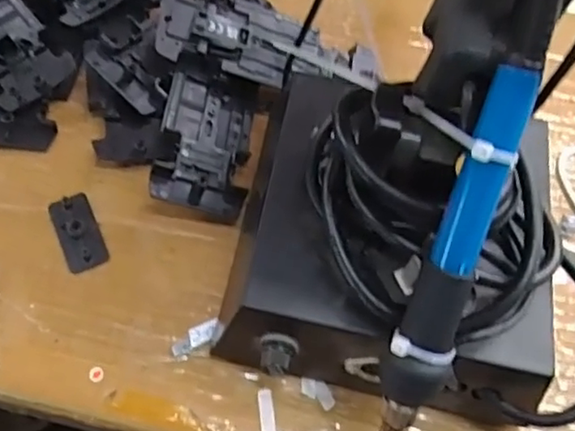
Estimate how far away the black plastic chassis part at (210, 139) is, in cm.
32.5
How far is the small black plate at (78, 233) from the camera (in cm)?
30.1
